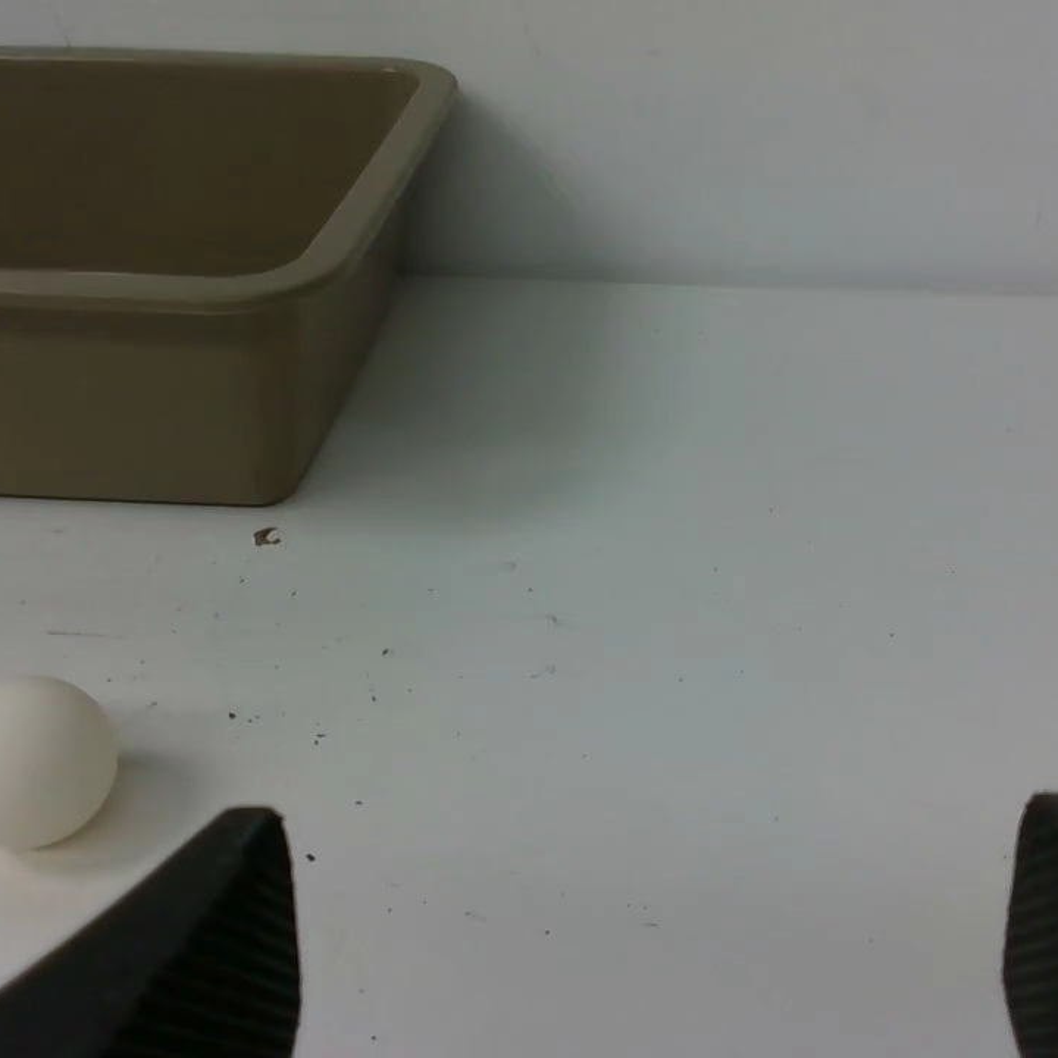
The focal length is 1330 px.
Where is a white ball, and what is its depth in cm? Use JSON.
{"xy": [28, 739], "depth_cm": 30.0}
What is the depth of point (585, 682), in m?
0.371
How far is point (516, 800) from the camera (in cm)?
33.5
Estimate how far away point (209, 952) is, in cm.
9.6
